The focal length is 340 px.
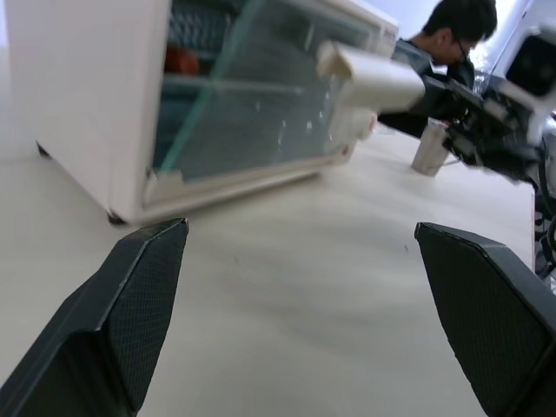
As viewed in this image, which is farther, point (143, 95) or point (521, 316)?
point (143, 95)

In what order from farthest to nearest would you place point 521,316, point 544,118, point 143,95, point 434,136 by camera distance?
1. point 434,136
2. point 544,118
3. point 143,95
4. point 521,316

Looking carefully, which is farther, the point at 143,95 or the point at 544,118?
the point at 544,118

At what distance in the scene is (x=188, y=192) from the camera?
0.786ft

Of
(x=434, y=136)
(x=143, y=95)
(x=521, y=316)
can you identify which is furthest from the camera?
(x=434, y=136)

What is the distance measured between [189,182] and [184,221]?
0.14 m

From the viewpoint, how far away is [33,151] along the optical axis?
0.30 meters

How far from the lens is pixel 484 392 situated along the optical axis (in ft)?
0.23

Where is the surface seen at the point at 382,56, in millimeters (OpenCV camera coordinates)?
(105, -155, 343)

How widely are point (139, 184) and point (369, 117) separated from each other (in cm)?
28.5

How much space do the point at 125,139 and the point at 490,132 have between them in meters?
0.26

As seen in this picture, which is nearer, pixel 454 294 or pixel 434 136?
pixel 454 294

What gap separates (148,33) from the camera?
161 mm

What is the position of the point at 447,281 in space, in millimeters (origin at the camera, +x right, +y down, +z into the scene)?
(42, 18, 84)

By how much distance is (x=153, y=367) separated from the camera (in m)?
0.07

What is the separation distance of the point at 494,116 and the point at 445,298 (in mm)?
234

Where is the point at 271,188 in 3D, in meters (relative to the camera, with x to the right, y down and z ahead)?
(-0.007, -0.022, 0.367)

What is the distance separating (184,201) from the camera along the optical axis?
24.2 cm

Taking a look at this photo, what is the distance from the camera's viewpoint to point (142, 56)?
0.17m

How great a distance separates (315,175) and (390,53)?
15.9 cm

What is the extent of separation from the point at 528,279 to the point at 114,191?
0.22 metres

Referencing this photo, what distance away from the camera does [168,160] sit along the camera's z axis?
0.21 meters

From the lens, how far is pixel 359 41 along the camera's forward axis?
0.30 m
